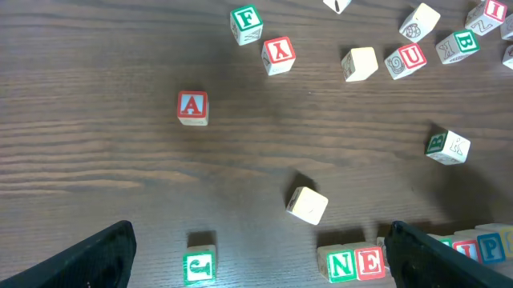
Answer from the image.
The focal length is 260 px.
The z-distance from the camera to the block at pixel (307, 205) is twenty-seven centimetres.
To fit around the block at pixel (307, 205), the fingers should spread four centimetres.
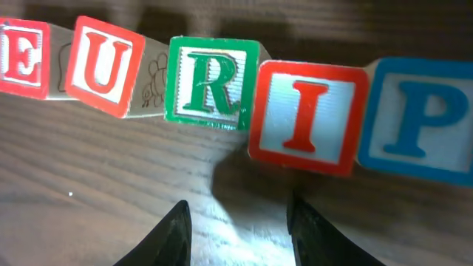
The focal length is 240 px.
The z-distance from the camera to the cube at pixel (311, 97) is seven centimetres.
To fit around the cube at pixel (311, 97), the fingers should spread three centimetres.
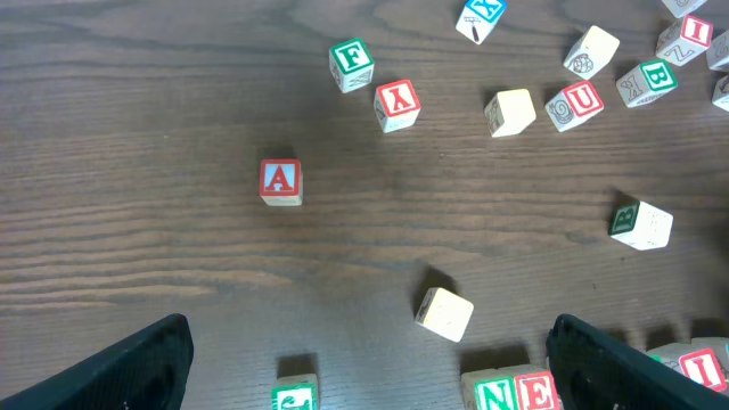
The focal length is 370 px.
The z-distance from the camera to the green-lettered cube at pixel (641, 223) is thirty centimetres.
